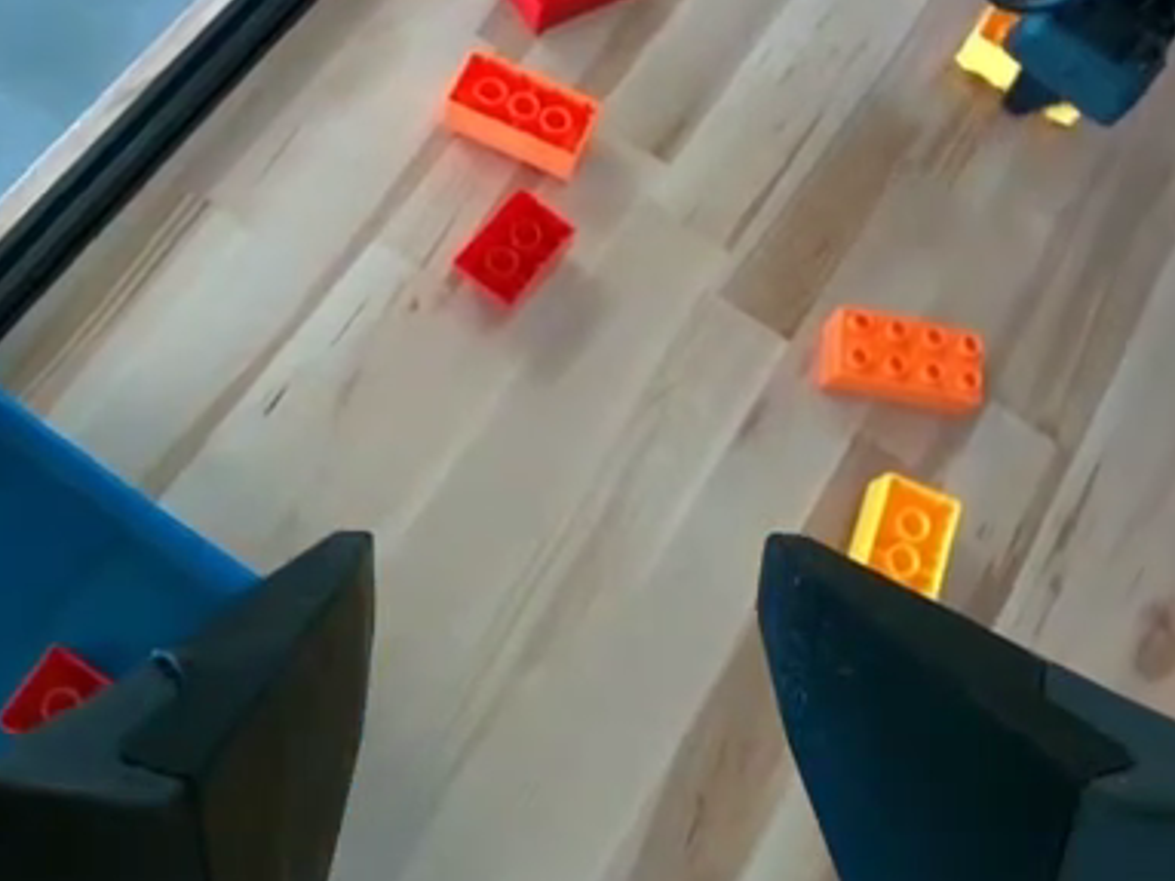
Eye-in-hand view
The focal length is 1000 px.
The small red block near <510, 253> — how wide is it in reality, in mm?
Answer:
roughly 46 millimeters
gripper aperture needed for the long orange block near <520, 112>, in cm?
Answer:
Just about 3.8 centimeters.
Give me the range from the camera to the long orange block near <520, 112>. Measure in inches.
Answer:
Maybe 17.7 inches.
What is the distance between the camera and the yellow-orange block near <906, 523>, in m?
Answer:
Roughly 0.403 meters from the viewpoint.
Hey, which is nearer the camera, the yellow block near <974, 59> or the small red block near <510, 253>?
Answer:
the small red block
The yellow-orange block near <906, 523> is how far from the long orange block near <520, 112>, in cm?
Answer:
Roughly 24.3 centimeters in a straight line.
